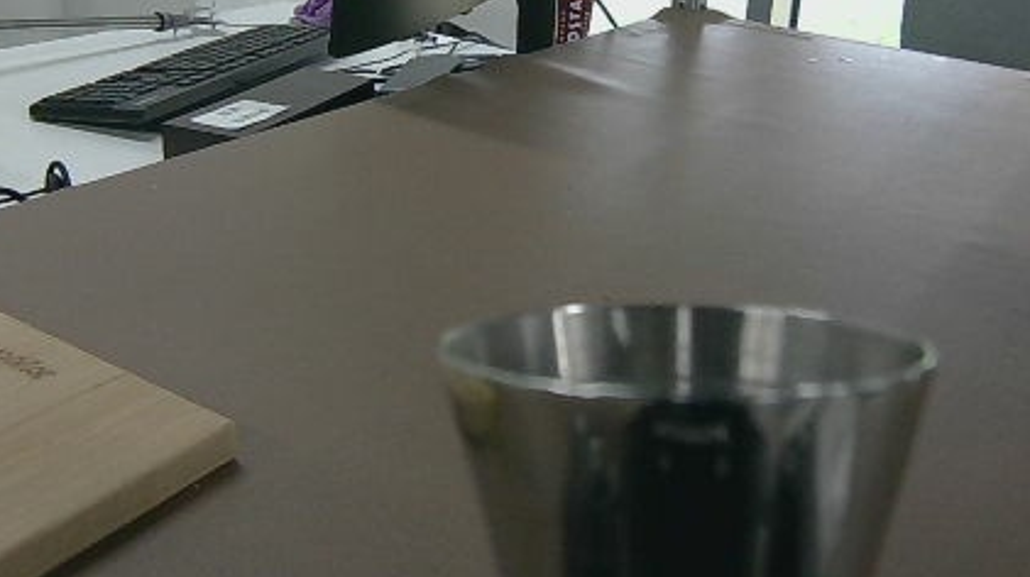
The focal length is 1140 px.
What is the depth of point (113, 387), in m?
0.470
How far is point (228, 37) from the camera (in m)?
1.460
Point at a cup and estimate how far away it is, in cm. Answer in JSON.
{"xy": [691, 468], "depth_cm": 13.0}
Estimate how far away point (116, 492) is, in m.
0.407
